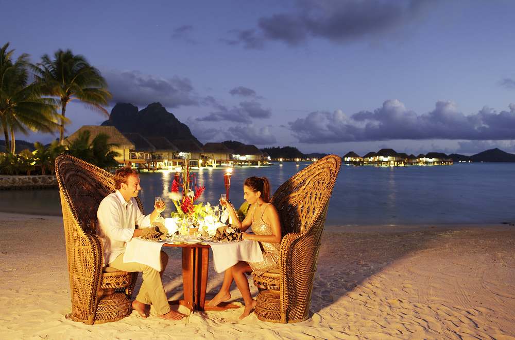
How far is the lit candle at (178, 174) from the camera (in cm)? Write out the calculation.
Edges: (179, 167), (179, 183)
Physical size ~ 13.0 cm
Apparent size = 183 - 167 = 16 px
Focal length ~ 410 px
Distance = focal length * physical size / apparent size = 410 * 13.0 / 16 = 333.1 cm
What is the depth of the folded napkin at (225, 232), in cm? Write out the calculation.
Edges: (212, 238), (242, 238)
Physical size ~ 22.7 cm
Apparent size = 242 - 212 = 30 px
Distance = focal length * physical size / apparent size = 410 * 22.7 / 30 = 310.2 cm
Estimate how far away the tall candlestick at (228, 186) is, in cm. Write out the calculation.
Edges: (229, 168), (226, 199)
Physical size ~ 26.7 cm
Apparent size = sqrt((229 - 226)**2 + (199 - 168)**2) = 31 px
Distance = focal length * physical size / apparent size = 410 * 26.7 / 31 = 353.1 cm
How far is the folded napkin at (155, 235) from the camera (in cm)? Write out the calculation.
Edges: (141, 236), (166, 236)
Physical size ~ 18.2 cm
Apparent size = 166 - 141 = 25 px
Distance = focal length * physical size / apparent size = 410 * 18.2 / 25 = 298.5 cm
